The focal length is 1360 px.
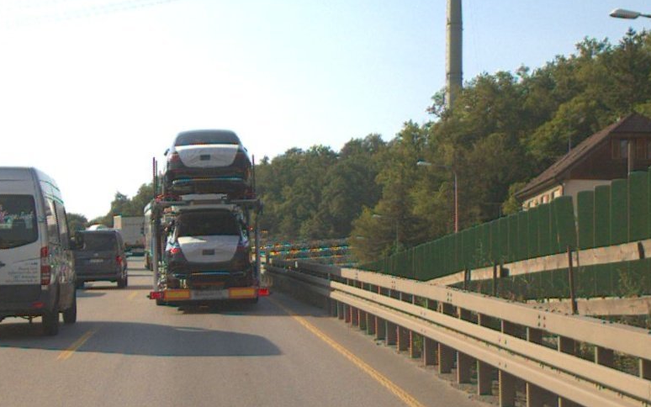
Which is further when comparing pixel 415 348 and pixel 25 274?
pixel 25 274

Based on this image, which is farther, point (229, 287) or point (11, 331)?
point (229, 287)

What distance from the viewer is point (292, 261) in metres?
38.7

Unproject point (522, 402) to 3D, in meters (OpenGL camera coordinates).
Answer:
(1.80, -1.74, -12.58)

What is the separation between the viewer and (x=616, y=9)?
33.8 m

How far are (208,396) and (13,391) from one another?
2.12 metres

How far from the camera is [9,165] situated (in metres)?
20.4

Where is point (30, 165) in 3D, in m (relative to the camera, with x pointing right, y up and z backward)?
(-4.60, 0.58, -20.96)

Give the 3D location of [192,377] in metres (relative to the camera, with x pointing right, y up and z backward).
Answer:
(-1.48, -1.84, -14.94)

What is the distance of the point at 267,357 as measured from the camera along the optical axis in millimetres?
17205

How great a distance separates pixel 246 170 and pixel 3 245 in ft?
28.0

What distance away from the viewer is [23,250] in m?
20.3

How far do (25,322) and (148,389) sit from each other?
8284 mm

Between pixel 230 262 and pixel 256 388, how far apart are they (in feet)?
46.1

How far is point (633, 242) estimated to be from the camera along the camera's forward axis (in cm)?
1221

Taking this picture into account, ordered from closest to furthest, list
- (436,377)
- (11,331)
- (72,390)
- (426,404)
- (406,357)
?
(426,404), (72,390), (436,377), (406,357), (11,331)

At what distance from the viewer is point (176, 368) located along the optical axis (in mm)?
15923

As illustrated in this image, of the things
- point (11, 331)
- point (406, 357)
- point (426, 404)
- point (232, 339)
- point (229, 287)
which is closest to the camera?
point (426, 404)

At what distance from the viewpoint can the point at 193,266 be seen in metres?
29.6

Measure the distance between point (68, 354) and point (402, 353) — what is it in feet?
14.6

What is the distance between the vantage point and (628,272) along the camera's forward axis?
14.7m

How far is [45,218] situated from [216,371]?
20.5 ft

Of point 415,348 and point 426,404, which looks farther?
point 415,348
